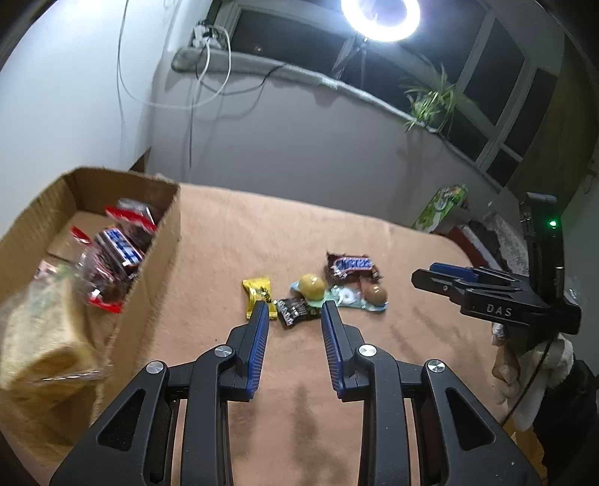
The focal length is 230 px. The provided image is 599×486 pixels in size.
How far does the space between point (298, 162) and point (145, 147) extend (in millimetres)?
493

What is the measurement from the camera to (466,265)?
40.8 cm

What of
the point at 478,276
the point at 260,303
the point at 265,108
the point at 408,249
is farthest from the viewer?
the point at 265,108

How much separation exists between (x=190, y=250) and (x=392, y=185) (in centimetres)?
79.5

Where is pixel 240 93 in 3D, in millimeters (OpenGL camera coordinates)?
(-153, 432, -525)

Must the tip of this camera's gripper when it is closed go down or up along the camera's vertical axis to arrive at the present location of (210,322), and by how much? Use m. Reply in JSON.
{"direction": "down", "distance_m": 0.029}

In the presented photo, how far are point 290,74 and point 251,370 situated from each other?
2.206 ft

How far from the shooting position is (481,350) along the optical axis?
0.836 ft

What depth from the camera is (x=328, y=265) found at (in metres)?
0.26

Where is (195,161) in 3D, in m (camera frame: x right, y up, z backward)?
(-0.319, 0.278, -0.651)

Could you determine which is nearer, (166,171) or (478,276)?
(478,276)

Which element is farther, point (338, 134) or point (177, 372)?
point (338, 134)

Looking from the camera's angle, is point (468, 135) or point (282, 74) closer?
point (282, 74)

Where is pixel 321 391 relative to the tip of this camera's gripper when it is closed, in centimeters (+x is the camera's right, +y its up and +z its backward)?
(2.2, -8.6, -3.6)

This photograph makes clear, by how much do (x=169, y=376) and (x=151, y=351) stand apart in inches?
4.21

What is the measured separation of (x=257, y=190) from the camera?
0.76 m

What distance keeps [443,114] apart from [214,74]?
72.5 centimetres

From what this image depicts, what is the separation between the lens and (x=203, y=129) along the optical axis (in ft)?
1.92

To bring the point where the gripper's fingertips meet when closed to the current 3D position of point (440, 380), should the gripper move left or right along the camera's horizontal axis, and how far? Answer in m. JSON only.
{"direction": "right", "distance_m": 0.047}

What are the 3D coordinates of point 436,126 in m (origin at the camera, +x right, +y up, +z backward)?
(0.499, 0.432, -0.623)

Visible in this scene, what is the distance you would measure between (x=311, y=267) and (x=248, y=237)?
0.265 feet

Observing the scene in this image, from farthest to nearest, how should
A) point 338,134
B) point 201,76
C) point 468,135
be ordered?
point 468,135
point 338,134
point 201,76

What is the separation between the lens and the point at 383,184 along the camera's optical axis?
802mm

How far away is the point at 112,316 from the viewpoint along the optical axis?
0.14 m

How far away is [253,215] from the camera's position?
0.968 feet

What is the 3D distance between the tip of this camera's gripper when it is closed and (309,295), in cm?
9.1

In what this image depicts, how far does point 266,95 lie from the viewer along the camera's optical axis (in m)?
0.54
